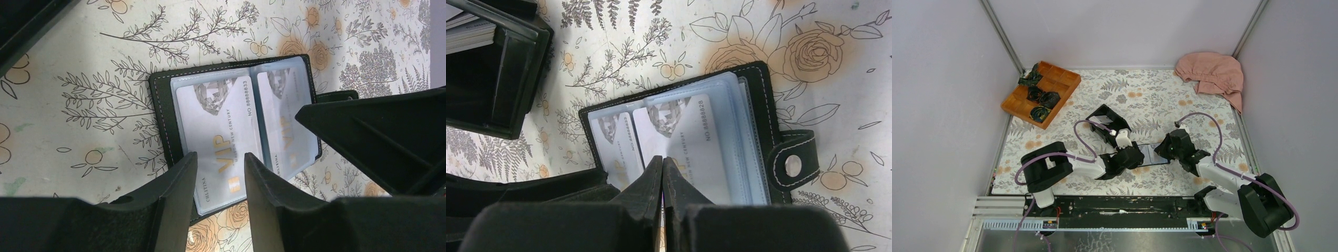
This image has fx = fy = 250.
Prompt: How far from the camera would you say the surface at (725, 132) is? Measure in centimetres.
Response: ~14.6 centimetres

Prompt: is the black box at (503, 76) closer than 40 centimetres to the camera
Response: yep

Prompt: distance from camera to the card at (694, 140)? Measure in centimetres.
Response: ~15.7 centimetres

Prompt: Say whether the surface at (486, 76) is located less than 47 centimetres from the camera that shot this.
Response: yep

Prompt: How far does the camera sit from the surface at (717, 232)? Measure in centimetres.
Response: ~3.1 centimetres

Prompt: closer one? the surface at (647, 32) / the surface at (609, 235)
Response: the surface at (609, 235)

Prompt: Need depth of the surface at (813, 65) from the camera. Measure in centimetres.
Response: ~12.8 centimetres

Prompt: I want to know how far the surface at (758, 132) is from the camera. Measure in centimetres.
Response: ~14.2 centimetres

